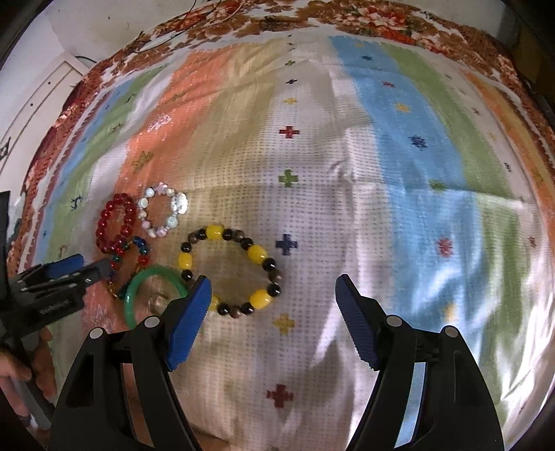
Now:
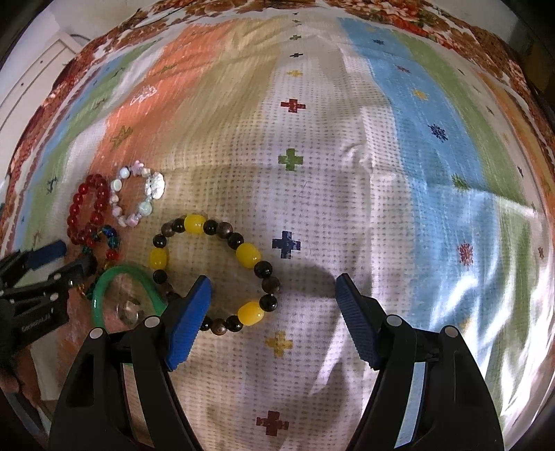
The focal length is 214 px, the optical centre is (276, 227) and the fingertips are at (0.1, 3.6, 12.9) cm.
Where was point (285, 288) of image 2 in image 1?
[287, 278]
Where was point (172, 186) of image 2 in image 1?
[194, 203]
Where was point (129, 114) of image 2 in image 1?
[147, 140]
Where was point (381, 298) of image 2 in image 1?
[367, 286]
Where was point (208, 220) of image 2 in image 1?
[225, 229]
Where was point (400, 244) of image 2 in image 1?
[381, 240]
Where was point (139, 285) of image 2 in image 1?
[169, 283]
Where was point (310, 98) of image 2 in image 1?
[303, 123]
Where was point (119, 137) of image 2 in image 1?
[140, 161]
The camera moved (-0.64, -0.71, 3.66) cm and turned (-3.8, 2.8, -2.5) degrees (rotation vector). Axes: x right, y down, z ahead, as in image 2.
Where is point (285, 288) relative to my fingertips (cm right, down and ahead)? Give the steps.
Match in image 1: (287, 278)
Lens distortion: small
Without the rotation = (287, 278) rotated by (3.8, -2.8, 2.5) degrees = (275, 263)
Shift in y = 263 − 288 = -25 px
Pixels from centre = 263 − 227 = 36 px
Depth = (focal length × move down − pixels from centre × move ahead) / shift = (214 × (-0.71) − 36 × 3.66) / (-25) = (-151.94 − 131.76) / (-25) = -283.7 / (-25) = 11.3 cm
Right of the camera = (x − centre x) × depth / focal length = (285 − 276) × 11.3 / 214 = 0.5 cm
Down from the camera = (y − centre y) × depth / focal length = (288 − 227) × 11.3 / 214 = 3.2 cm
Offset = (right, down, depth) − fingertips = (0.5, 3.2, 11.3) − (0.1, 3.6, 12.9) = (0.4, -0.4, -1.6) cm
Would closing now pinch that exact spot? yes
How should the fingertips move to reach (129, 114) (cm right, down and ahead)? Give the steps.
Match in image 1: (147, 140)
Lens distortion: too large to triangulate
Depth by eye ≈ 18.8 cm
Right of the camera ≈ -18.1 cm
Down from the camera ≈ -13.8 cm
Offset = (right, down, depth) − fingertips = (-18.1, -13.8, 18.8) − (0.1, 3.6, 12.9) = (-18.2, -17.4, 5.9) cm
Would closing now pinch that exact spot? no
